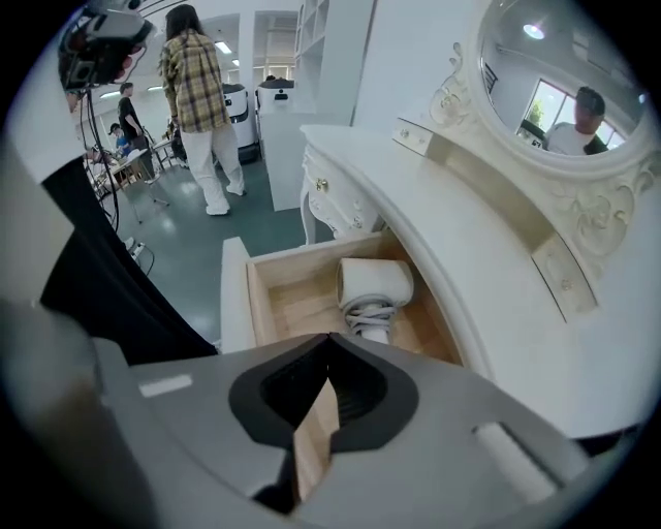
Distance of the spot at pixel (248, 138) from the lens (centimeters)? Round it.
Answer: 167 centimeters.
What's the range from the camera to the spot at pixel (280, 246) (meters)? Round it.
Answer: 1.12 meters.
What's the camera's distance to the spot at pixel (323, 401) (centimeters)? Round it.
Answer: 16 centimeters.
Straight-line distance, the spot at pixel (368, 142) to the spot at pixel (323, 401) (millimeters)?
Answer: 588 millimeters.
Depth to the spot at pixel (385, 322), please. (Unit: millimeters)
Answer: 188 millimeters.
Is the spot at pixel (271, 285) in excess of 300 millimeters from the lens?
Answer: No.
